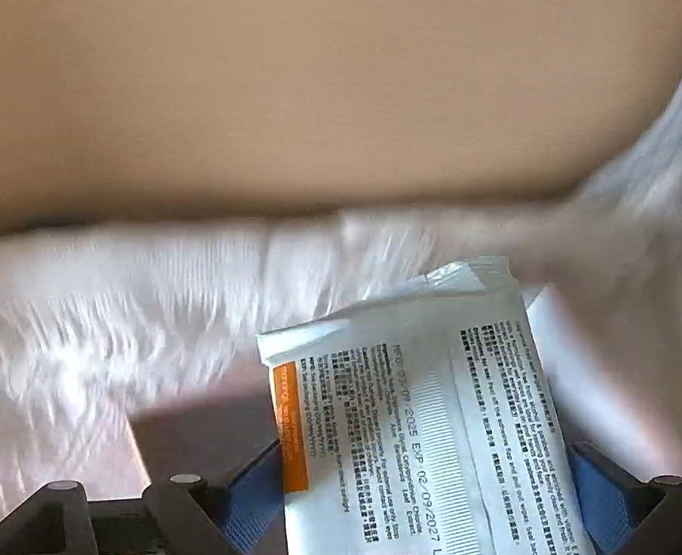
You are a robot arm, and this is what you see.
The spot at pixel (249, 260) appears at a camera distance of 8.5 inches.
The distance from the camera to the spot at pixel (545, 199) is 11.8 inches.
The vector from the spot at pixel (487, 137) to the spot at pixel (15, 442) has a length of 9.4 inches.
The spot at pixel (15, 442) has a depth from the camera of 7.4 inches.
